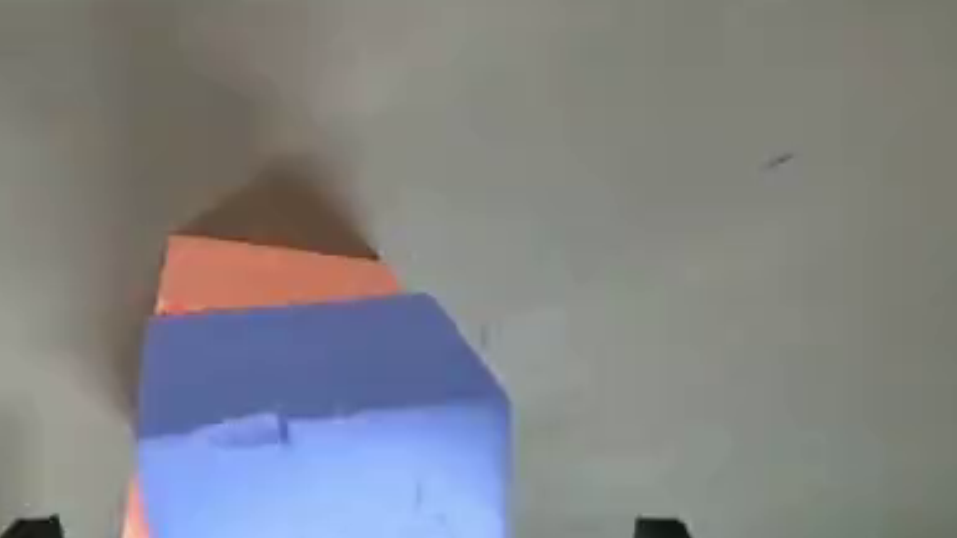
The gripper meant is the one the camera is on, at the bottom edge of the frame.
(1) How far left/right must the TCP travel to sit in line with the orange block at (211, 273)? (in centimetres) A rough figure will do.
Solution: left by 4
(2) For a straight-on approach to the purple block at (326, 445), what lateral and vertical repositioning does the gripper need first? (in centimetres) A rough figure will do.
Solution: left by 0 / up by 2
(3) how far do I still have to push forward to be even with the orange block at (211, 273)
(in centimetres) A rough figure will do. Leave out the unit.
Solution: 10
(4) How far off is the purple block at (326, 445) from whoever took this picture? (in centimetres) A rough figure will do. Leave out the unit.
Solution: 14
